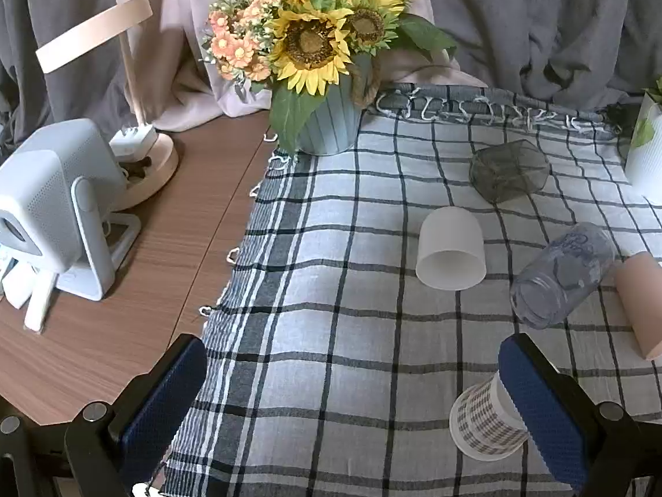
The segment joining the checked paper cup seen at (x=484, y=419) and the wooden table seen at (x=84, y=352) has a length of 41.6 cm.
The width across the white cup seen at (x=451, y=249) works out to 6.4 cm.
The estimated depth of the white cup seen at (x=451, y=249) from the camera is 31.1 cm.
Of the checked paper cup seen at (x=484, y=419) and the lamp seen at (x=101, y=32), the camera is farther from the lamp.
